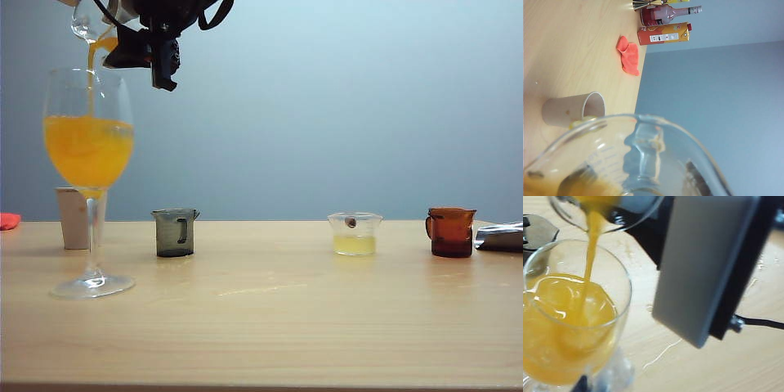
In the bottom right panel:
- Does the TCP fall short of the goblet near (569,321) after 16 centimetres along its heading?
- no
- What lateral correction lines the TCP up with the goblet near (569,321)? Tell me briefly.
- From here, 3 centimetres to the left.
